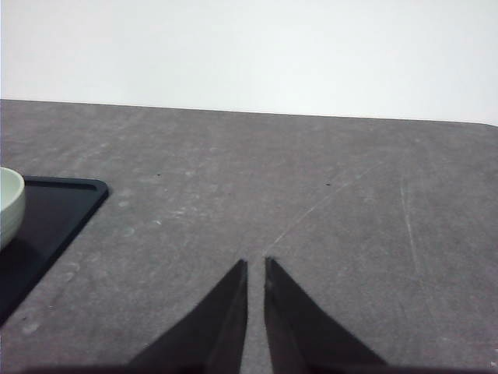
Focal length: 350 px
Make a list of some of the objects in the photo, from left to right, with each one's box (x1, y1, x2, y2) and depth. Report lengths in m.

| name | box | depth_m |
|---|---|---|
| black tray | [0, 177, 108, 326] | 0.385 |
| pale green bowl | [0, 167, 25, 250] | 0.327 |

